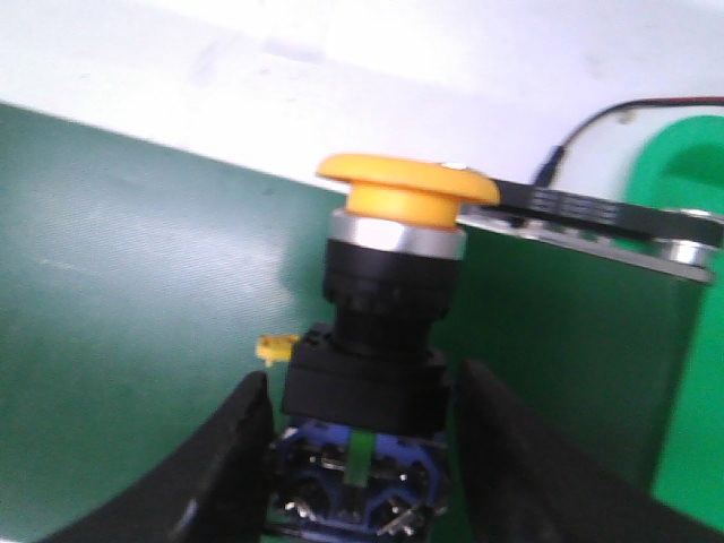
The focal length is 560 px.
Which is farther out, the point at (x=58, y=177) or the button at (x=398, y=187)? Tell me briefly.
Farther: the point at (x=58, y=177)
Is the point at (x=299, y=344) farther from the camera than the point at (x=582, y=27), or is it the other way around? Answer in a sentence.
My answer is the point at (x=582, y=27).
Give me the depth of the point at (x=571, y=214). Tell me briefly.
Roughly 8.7 inches.
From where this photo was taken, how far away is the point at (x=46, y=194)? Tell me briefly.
Depth: 8.0 inches.
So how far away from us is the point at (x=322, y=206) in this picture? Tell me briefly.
Estimated at 8.2 inches.
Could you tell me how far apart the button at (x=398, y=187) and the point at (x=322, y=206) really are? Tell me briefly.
About 4.4 inches apart.
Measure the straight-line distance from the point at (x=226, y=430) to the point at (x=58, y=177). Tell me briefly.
About 6.1 inches.
